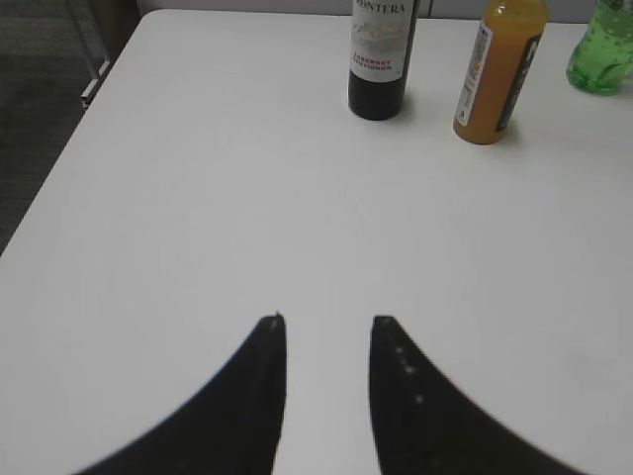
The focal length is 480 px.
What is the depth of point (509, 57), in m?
0.400
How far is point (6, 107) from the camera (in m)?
1.575
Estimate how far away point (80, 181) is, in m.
0.456
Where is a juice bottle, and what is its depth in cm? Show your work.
Pixel: (512, 24)
Edge pixels: (471, 58), (524, 77)
Apparent size = √((524 - 471)² + (77 - 58)²) = 56 px
Actual size ≈ 4.7 cm
Depth = focal length × actual size / apparent size = 480 × 4.7 / 56 = 40.3 cm
